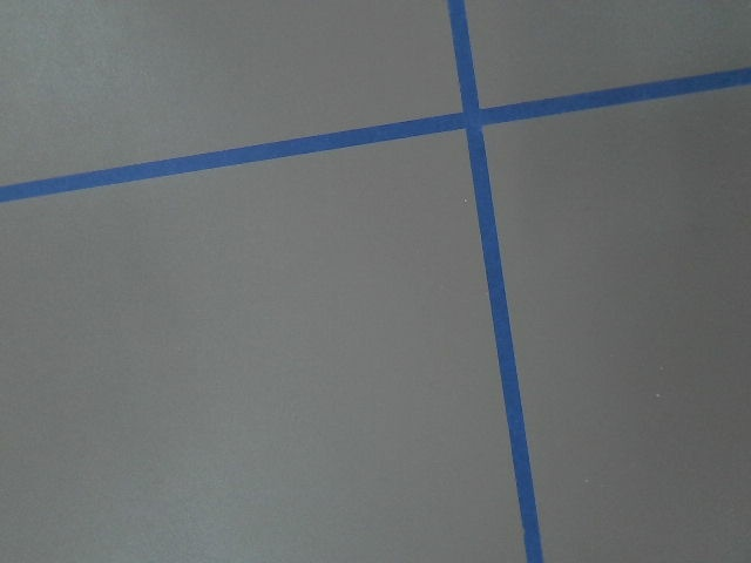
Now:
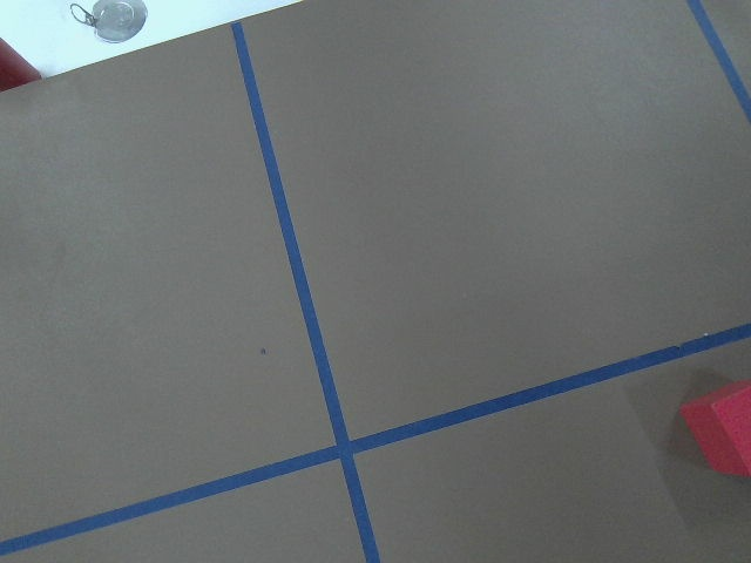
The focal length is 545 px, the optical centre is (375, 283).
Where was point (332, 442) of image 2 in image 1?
[459, 109]
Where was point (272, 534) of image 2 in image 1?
[374, 205]
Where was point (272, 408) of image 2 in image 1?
[388, 58]
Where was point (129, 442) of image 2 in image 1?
[206, 79]
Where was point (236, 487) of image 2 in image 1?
[335, 147]
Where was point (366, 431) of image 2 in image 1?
[502, 100]
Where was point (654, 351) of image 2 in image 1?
out of view
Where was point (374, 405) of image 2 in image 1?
[518, 69]
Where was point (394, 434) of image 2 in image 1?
[538, 107]
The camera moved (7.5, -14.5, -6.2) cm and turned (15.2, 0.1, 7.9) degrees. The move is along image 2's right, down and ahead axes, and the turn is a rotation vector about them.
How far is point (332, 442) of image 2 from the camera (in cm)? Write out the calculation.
In image 1: (459, 109)
Lens distortion: small
With the camera's turn undone = (459, 109) rotated by (-15.2, -0.1, -7.9) degrees = (440, 250)
Parallax in y = 250 - 442 = -192 px
Pixels from centre = 250 - 283 = -33 px
Depth = (focal length × move down - pixels from centre × move ahead) / parallax = (545 × (-14.5) - (-33) × (-6.2)) / (-192) = (-7902.5 - 204.6) / (-192) = -8107.1 / (-192) = 42.2 cm
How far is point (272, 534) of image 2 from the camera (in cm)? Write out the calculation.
In image 1: (374, 205)
Lens distortion: small
With the camera's turn undone = (374, 205) rotated by (-15.2, -0.1, -7.9) degrees = (372, 351)
Parallax in y = 351 - 534 = -183 px
Pixels from centre = 351 - 283 = 68 px
Depth = (focal length × move down - pixels from centre × move ahead) / parallax = (545 × (-14.5) - 68 × (-6.2)) / (-183) = (-7902.5 - (-421.6)) / (-183) = -7480.9 / (-183) = 40.9 cm
